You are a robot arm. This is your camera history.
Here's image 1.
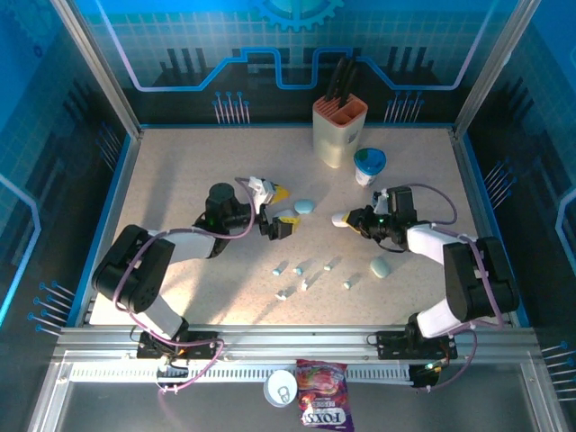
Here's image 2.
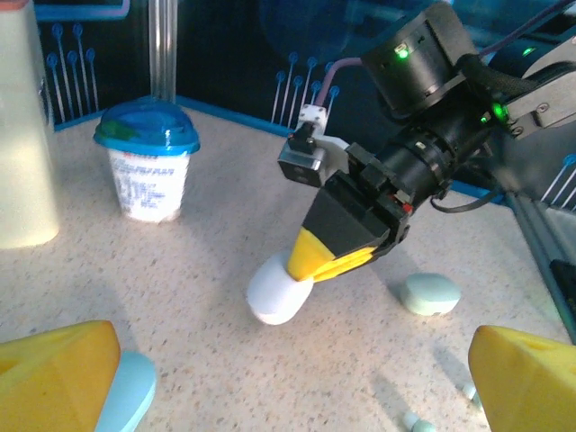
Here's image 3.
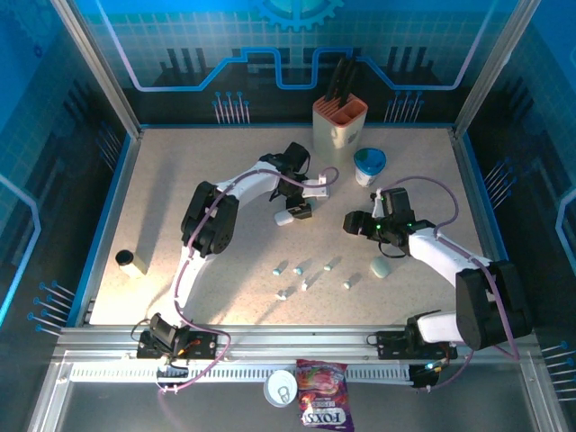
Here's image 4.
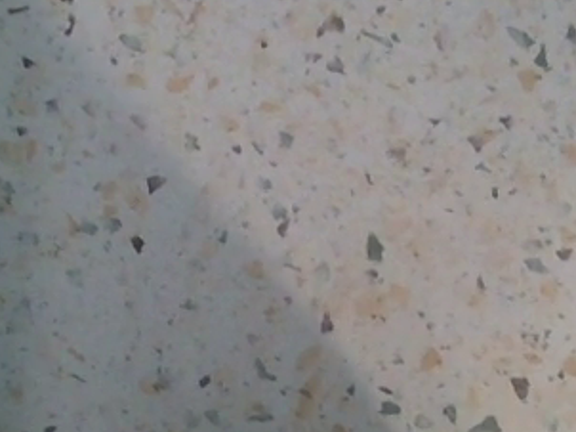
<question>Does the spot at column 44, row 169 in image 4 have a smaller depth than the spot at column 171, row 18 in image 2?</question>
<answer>yes</answer>
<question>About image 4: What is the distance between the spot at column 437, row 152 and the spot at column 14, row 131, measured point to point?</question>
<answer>about 5.9 cm</answer>
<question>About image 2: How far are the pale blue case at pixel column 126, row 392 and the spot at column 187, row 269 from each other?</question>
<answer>about 14.0 cm</answer>
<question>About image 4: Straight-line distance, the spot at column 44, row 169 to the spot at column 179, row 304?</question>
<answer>about 2.7 cm</answer>
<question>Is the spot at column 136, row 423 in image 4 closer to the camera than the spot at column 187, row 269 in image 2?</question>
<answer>yes</answer>
